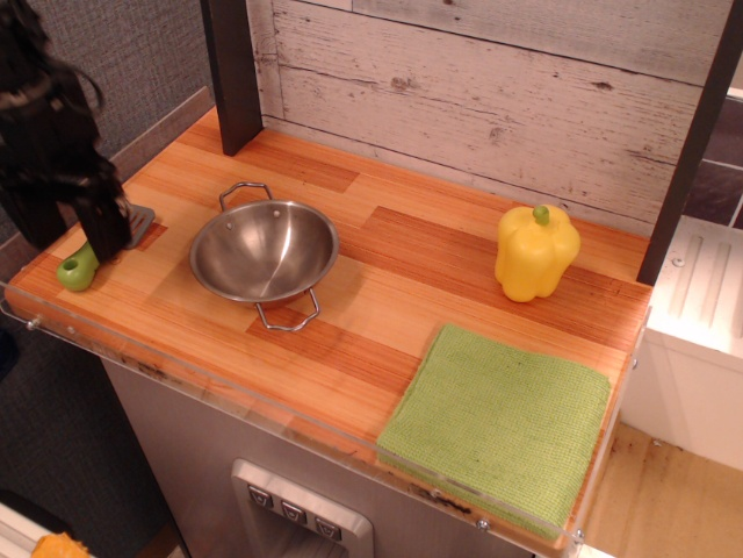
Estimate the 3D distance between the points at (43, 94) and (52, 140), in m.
0.028
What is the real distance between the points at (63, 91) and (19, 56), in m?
0.035
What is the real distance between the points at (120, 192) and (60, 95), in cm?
6.3
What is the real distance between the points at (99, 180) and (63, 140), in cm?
3.1
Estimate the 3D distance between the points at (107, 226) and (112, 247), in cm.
2.3
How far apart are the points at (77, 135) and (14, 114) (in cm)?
4.0
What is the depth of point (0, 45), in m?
0.365
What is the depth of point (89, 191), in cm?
40.9
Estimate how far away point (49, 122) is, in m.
0.399
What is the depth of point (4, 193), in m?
0.431
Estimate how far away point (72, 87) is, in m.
0.409
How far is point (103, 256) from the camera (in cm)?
43.2
